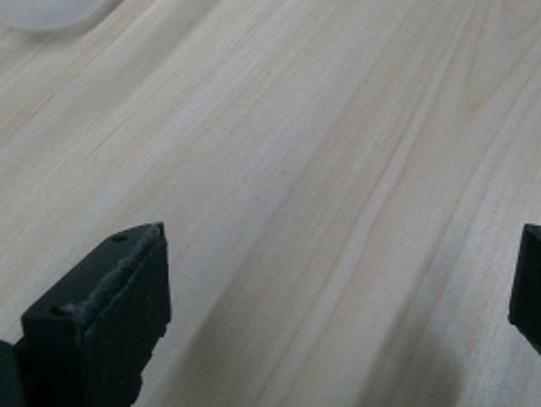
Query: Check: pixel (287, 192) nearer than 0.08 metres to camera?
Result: no
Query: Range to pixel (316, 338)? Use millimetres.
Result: 118 millimetres
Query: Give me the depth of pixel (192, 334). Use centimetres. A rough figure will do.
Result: 12 centimetres
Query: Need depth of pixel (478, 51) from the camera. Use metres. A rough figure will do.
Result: 0.16 metres
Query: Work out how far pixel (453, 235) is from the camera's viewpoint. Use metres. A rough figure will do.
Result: 0.13 metres
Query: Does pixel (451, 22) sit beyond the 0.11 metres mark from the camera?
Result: yes
